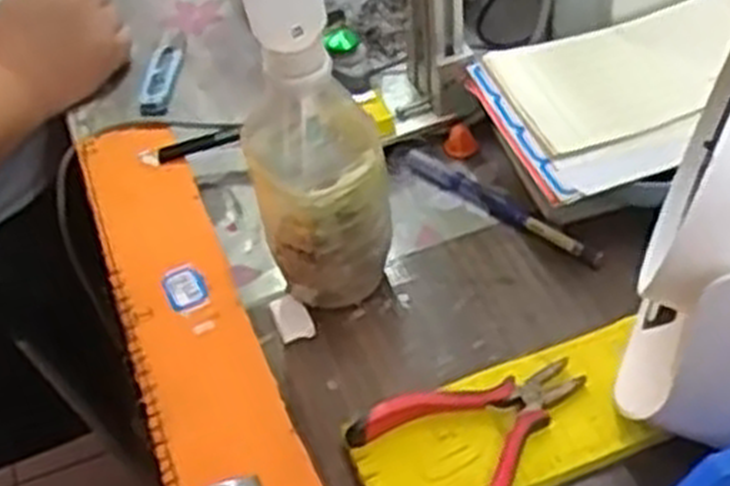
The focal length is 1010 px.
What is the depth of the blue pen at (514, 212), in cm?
61.8
